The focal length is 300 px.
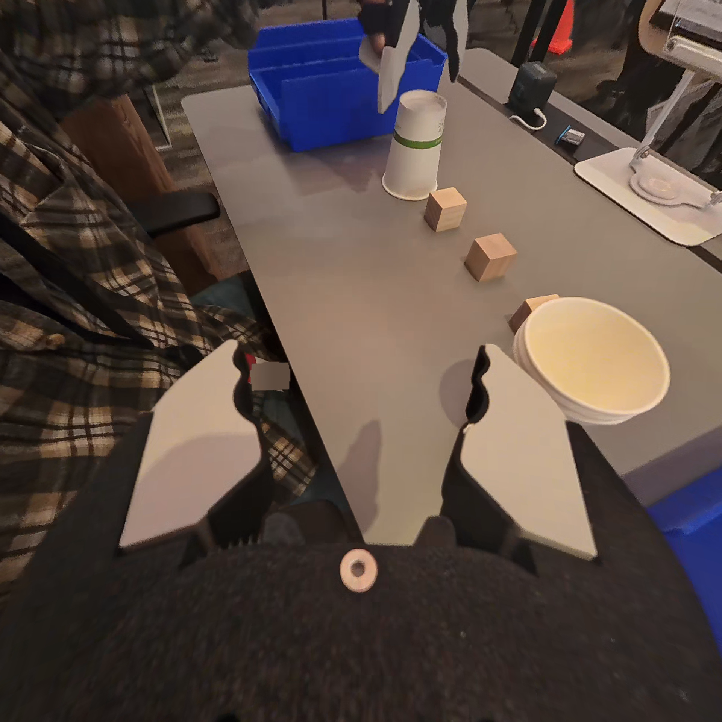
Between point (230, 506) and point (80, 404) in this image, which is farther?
point (80, 404)

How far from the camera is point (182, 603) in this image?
1.77 inches

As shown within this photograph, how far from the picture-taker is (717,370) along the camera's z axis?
34.1 cm

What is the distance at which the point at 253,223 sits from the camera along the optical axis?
1.437 feet

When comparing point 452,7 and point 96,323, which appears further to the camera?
point 452,7

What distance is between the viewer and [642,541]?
0.189 ft

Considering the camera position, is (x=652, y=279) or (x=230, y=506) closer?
(x=230, y=506)

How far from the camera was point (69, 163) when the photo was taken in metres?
0.279

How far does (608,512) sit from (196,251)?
109.0cm

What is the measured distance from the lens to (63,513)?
2.37 inches

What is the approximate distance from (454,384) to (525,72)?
2.212 ft

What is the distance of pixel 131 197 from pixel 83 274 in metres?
0.627

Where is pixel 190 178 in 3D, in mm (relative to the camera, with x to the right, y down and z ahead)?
(-968, -1036, 1715)

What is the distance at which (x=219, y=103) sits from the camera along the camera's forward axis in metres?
0.603

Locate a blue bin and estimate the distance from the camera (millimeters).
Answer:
(332, 101), 474 millimeters

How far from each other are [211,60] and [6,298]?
3544 mm

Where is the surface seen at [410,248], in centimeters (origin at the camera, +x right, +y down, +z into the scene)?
(6.9, -15.7, 42.3)

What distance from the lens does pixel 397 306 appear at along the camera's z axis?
0.374 metres

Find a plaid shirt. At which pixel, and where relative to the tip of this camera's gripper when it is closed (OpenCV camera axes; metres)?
(113, 244), offset (-0.245, -0.106, 0.156)

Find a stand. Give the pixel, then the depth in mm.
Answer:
(644, 195), 483 mm
